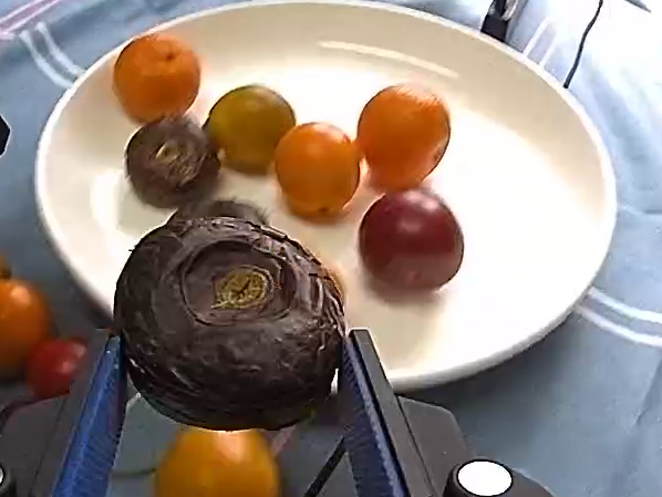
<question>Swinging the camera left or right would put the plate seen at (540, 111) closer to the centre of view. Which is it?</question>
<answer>right</answer>
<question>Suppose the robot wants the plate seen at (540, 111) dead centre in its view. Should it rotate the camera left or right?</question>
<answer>right</answer>
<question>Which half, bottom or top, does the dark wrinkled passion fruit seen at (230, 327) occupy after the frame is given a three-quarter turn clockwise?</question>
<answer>bottom</answer>
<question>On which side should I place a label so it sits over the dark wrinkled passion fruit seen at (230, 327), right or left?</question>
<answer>left</answer>
